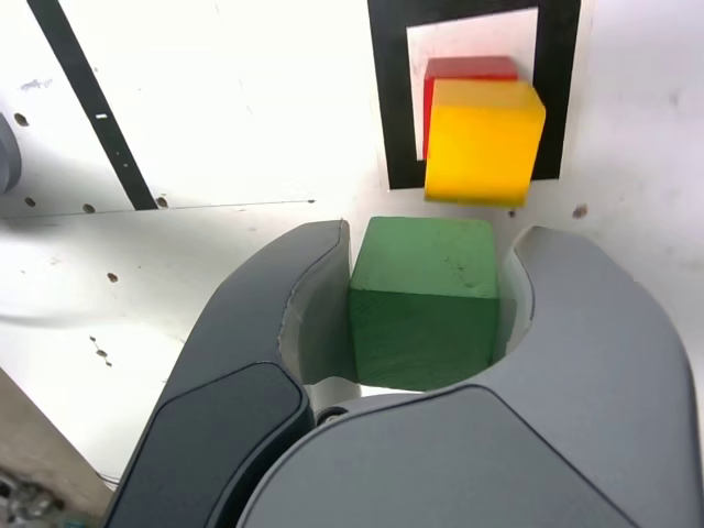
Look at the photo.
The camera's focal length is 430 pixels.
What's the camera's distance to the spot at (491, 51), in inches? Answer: Close to 8.4 inches.
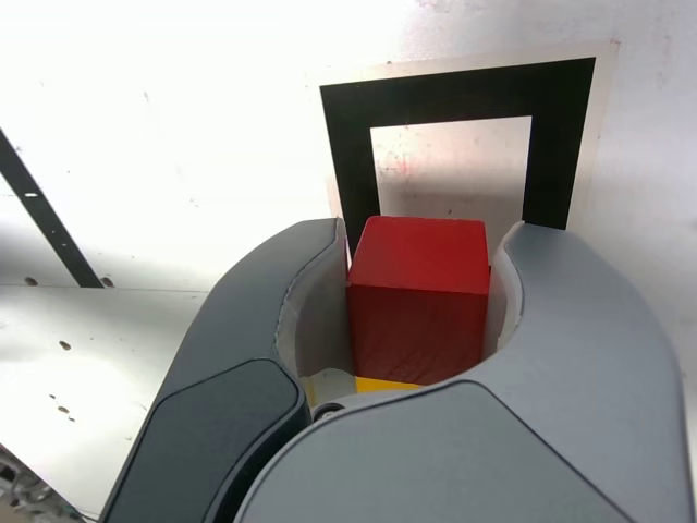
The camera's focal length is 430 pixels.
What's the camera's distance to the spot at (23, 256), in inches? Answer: Close to 10.7 inches.
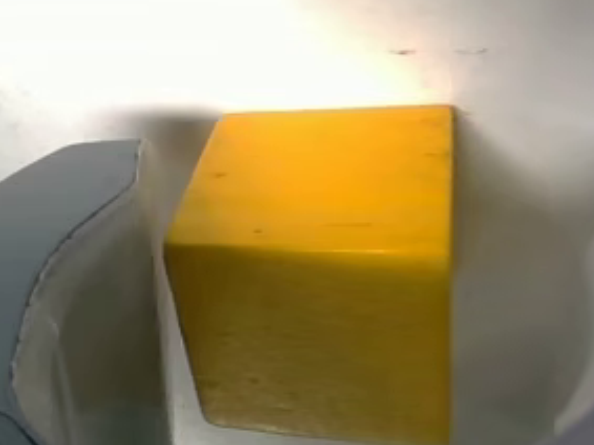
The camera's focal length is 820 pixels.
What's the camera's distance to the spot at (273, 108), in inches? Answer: Close to 5.8 inches.
